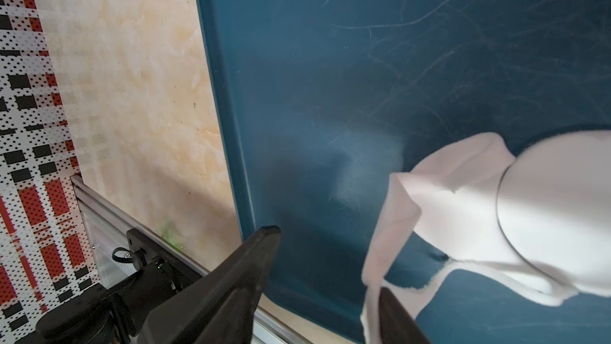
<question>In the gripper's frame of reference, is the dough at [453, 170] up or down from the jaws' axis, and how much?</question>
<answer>You'd move 2.7 cm up.</answer>
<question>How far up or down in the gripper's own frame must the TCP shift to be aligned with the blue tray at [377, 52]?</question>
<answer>It's 7.3 cm up in the gripper's frame.</answer>
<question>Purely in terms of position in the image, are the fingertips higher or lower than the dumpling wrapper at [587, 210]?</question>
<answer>In the image, the fingertips appear lower than the dumpling wrapper at [587, 210].</answer>
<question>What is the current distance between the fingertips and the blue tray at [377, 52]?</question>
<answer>11.9 cm in a straight line.</answer>
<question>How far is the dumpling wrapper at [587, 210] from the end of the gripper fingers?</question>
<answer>Close to 12.1 cm.</answer>
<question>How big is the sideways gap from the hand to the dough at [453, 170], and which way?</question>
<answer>7.0 cm to the right.</answer>
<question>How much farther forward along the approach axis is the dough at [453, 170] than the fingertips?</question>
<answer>5.1 cm from the fingertips.</answer>
